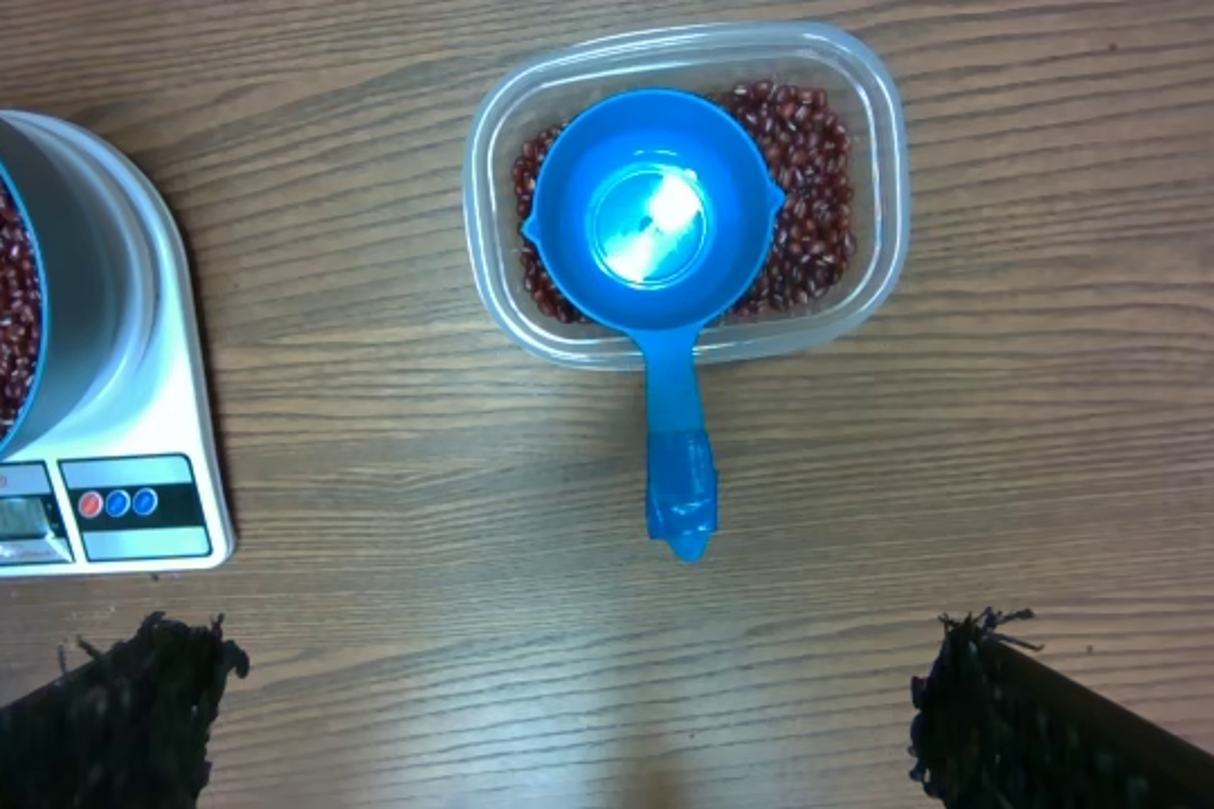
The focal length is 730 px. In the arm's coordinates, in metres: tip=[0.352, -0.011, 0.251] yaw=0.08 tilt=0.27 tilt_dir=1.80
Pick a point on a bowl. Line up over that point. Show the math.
Bowl: pixel (700, 57)
Where the gripper would land: (605, 388)
Error right in the image ≈ 0.033 m
Error up in the image ≈ 0.131 m
Image right, in the arm's axes = (cos(yaw), sin(yaw)) = (cos(0.08), sin(0.08)) = (0.997, 0.080)
Image up, in the arm's axes = (-sin(yaw), cos(yaw)) = (-0.080, 0.997)
Move = error right × image right + error up × image up = 0.033 × (0.997, 0.080) + 0.131 × (-0.080, 0.997) = (0.022, 0.133) m
Target = tip + move = (0.352, -0.011) + (0.022, 0.133) = (0.374, 0.122) m
Length of the move = √(0.022² + 0.133²) = 0.135 m
Already lined up (within 0.02 m)? 0.135 ≥ 0.02, so no
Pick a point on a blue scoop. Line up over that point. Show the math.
Blue scoop: pixel (659, 198)
Where the gripper would land: (605, 388)
Error right in the image ≈ 0.022 m
Error up in the image ≈ 0.085 m
Image right, in the arm's axes = (cos(yaw), sin(yaw)) = (cos(0.08), sin(0.08)) = (0.997, 0.080)
Image up, in the arm's axes = (-sin(yaw), cos(yaw)) = (-0.080, 0.997)
Move = error right × image right + error up × image up = 0.022 × (0.997, 0.080) + 0.085 × (-0.080, 0.997) = (0.015, 0.087) m
Target = tip + move = (0.352, -0.011) + (0.015, 0.087) = (0.367, 0.076) m
Length of the move = √(0.015² + 0.087²) = 0.088 m
Already lined up (within 0.02 m)? 0.088 ≥ 0.02, so no
